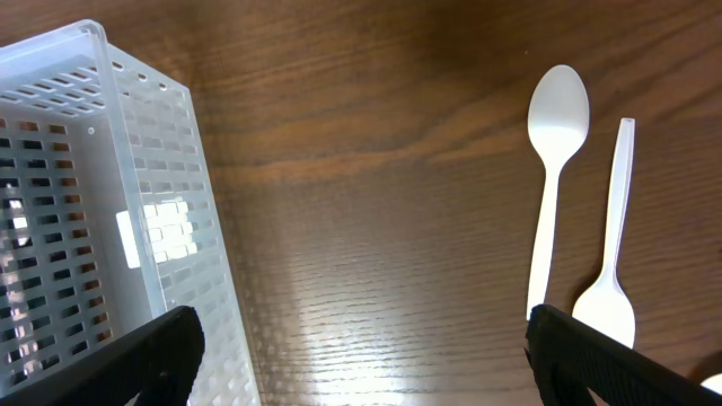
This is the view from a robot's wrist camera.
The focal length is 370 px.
What tool-frame translation puts the tip on the spoon at [557, 123]? [inches]
right 5.0 inches, up 0.8 inches, forward 6.4 inches
How far off is the perforated bin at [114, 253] from the hand's fingertips? [inches]
10.8 inches
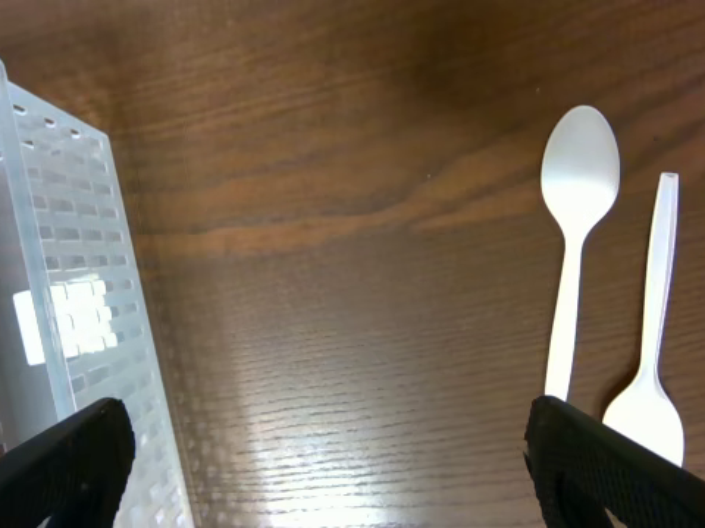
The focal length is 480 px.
What tool-frame translation puts the tip on the spoon at [580, 156]? [inches]
right 5.1 inches, up 0.8 inches, forward 6.6 inches
How far off is the perforated bin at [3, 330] from the hand's fingertips? [inches]
10.9 inches
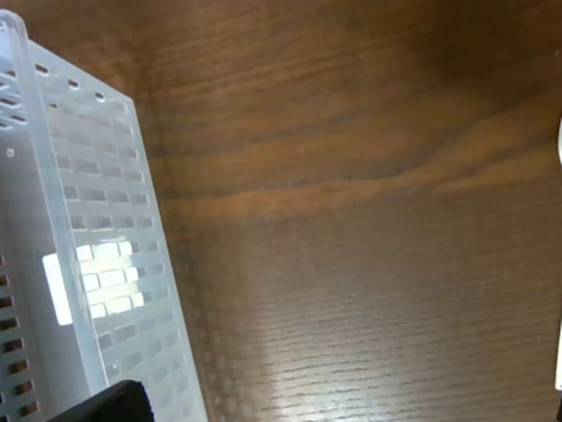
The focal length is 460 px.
How far off is the perforated bin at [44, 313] from the hand's fingertips? [inches]
10.7 inches
